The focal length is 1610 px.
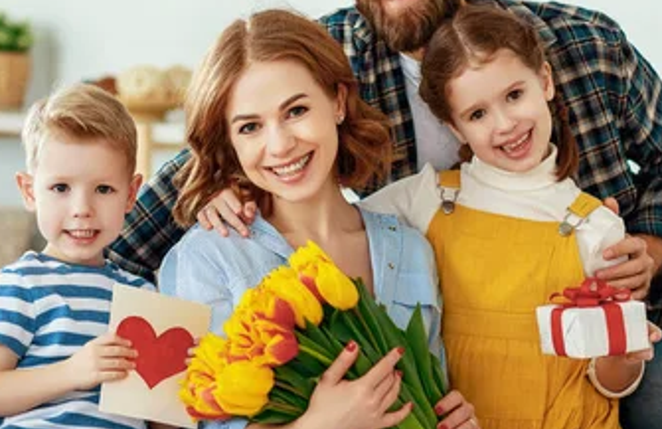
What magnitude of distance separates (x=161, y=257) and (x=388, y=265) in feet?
1.53

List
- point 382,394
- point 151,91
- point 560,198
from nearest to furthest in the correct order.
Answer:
point 382,394 < point 560,198 < point 151,91

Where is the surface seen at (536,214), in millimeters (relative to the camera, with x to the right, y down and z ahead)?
(300, 0, 2375)

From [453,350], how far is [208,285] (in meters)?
0.38

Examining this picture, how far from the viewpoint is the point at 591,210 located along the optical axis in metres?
2.36

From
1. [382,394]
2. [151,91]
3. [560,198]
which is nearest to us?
[382,394]

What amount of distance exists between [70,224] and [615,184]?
984 mm

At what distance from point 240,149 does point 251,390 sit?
0.40m

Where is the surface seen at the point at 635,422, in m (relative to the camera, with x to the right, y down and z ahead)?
(0.44, 0.30, 2.38)

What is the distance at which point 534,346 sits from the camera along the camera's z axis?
228cm

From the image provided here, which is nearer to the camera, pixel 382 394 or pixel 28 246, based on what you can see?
pixel 382 394

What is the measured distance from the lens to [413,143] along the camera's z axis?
2691 millimetres

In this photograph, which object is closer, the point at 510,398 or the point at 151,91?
the point at 510,398

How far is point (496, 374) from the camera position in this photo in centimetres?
229

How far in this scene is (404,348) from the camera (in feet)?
6.91

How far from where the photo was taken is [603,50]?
2700 millimetres

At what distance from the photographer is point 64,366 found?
6.79 ft

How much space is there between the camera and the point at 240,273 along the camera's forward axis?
86.1 inches

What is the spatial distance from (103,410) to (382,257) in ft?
1.49

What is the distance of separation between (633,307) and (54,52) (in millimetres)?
2919

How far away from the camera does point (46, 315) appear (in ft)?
7.07

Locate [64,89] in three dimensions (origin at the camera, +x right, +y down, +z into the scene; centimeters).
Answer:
(-37, -17, 223)

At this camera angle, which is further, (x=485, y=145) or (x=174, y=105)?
(x=174, y=105)
